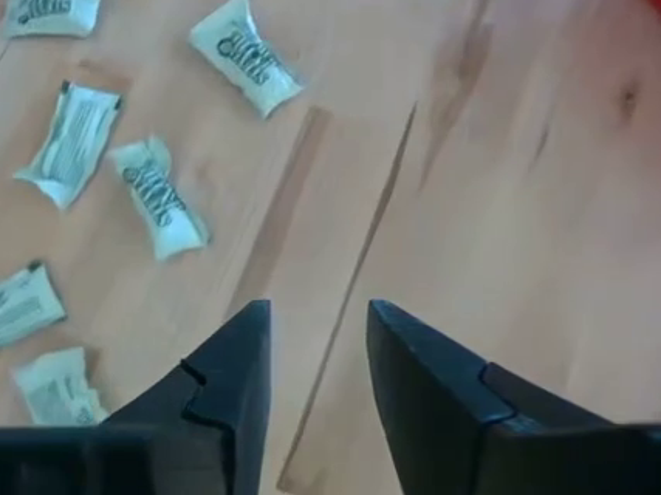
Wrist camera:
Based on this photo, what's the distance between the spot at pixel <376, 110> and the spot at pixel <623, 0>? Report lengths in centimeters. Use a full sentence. Going straight from the spot at pixel <376, 110> to the spot at pixel <623, 0> covers 12.1 centimeters.
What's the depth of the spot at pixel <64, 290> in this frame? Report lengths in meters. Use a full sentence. The spot at pixel <64, 290> lies at roughly 0.209 meters from the camera.
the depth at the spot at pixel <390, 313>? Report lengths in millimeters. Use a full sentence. The spot at pixel <390, 313> is at a depth of 100 millimeters.
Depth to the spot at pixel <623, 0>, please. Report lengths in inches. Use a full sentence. The spot at pixel <623, 0> sits 9.3 inches from the camera.
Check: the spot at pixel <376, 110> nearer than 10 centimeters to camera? no
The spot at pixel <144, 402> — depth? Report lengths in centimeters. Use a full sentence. The depth of the spot at pixel <144, 402> is 6.3 centimeters.
